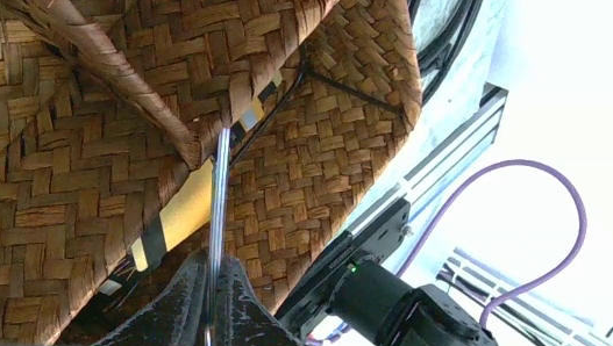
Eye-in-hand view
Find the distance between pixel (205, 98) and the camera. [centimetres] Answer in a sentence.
Relative to the camera, pixel (205, 98) sits at a depth of 15.9 cm.
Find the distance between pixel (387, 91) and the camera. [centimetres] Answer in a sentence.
Relative to the camera, pixel (387, 91) sits at a depth of 25.6 cm.
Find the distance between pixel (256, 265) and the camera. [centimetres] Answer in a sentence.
Relative to the camera, pixel (256, 265) sits at a depth of 24.5 cm.
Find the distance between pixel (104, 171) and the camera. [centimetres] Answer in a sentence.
Relative to the camera, pixel (104, 171) sits at a depth of 15.7 cm.
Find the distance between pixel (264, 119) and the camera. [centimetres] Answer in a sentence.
Relative to the camera, pixel (264, 119) sits at a depth of 28.7 cm.
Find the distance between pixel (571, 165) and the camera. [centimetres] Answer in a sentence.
Relative to the camera, pixel (571, 165) sits at a depth of 60.4 cm.
